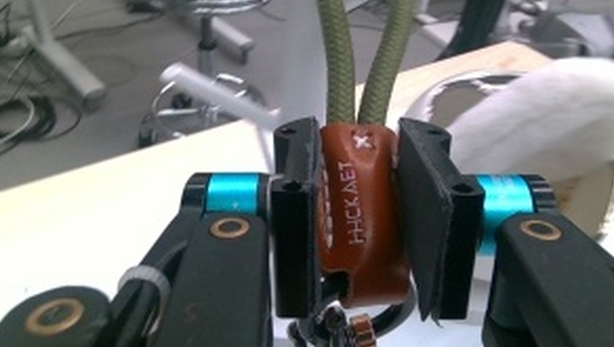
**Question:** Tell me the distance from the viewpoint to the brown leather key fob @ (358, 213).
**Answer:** Roughly 10.1 cm from the viewpoint.

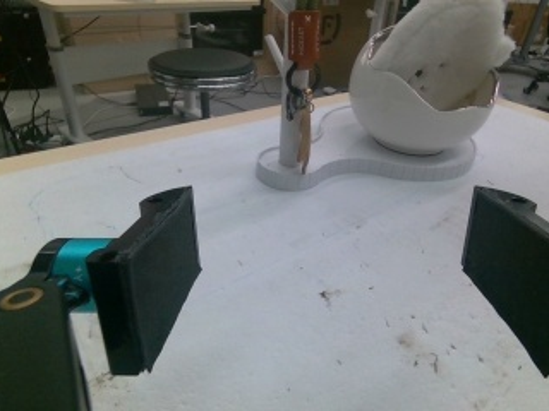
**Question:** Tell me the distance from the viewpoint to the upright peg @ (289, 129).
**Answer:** Roughly 31.0 cm from the viewpoint.

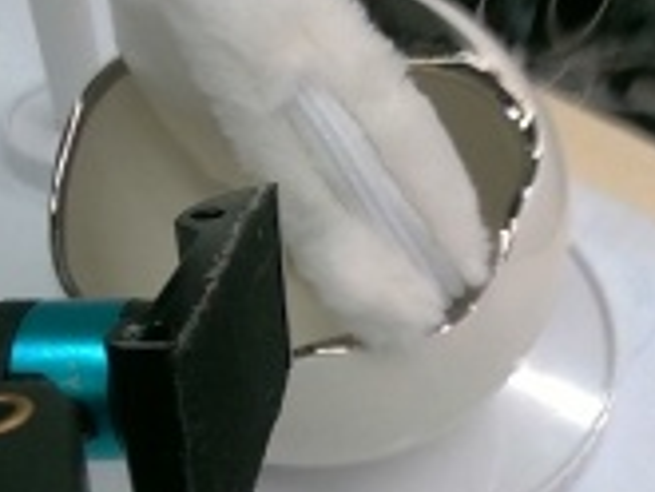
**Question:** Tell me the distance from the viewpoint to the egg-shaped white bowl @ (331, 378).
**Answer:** Roughly 18.2 cm from the viewpoint.

